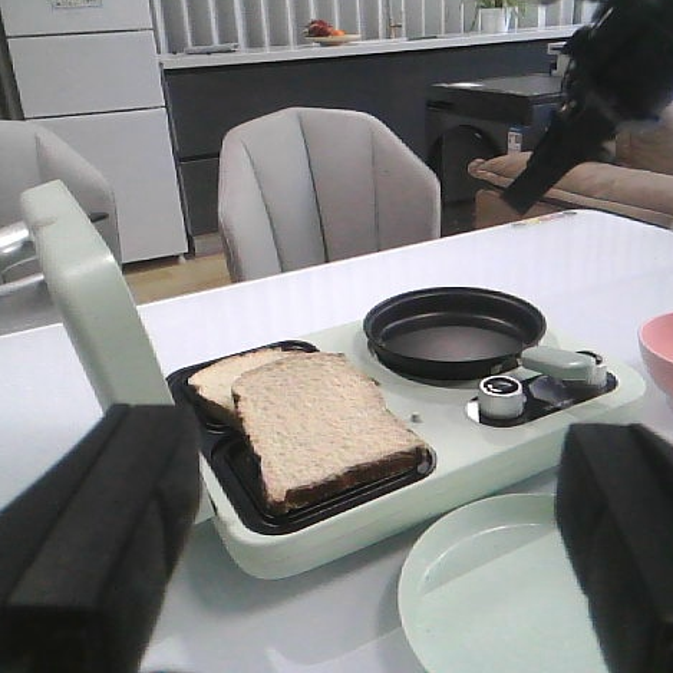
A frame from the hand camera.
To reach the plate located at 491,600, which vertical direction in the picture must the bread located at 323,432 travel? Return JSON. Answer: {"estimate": "down"}
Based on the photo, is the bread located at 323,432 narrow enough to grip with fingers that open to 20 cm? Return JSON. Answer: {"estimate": true}
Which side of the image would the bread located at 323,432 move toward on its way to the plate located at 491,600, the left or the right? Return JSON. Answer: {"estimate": "right"}
